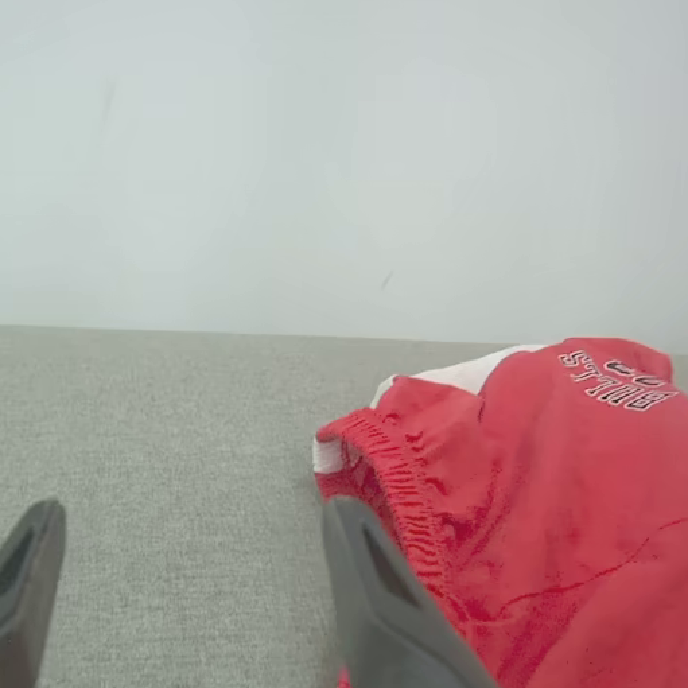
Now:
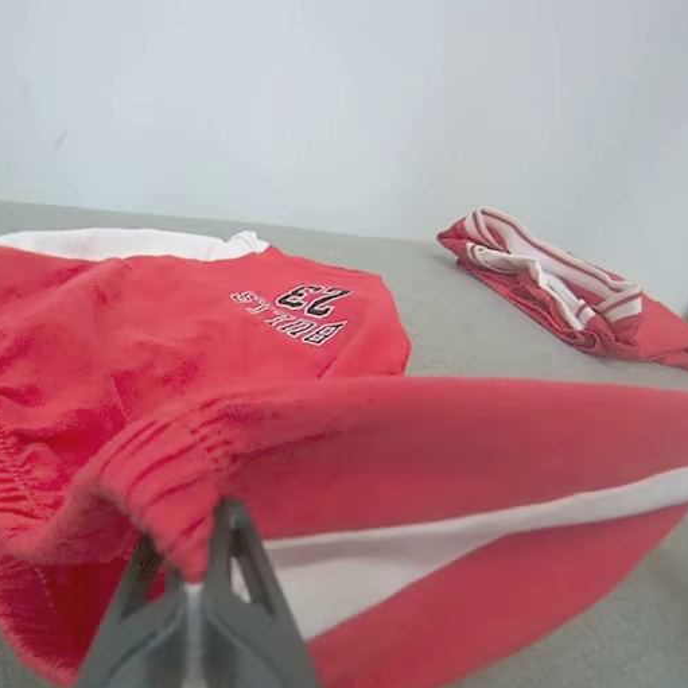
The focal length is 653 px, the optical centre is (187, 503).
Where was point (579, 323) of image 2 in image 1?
out of view
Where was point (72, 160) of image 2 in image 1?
[394, 296]
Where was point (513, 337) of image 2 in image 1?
out of view
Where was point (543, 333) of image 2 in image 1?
out of view
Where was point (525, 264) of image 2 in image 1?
out of view
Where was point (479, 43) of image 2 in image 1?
out of view
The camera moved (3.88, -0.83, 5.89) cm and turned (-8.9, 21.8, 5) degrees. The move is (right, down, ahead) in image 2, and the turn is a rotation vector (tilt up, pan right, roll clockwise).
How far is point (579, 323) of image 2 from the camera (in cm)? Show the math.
Match in image 1: out of view, so can't triangulate
Estimated depth ≈ 46.3 cm
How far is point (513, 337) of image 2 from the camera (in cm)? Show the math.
Match in image 1: out of view, so can't triangulate
Estimated depth ≈ 44.3 cm
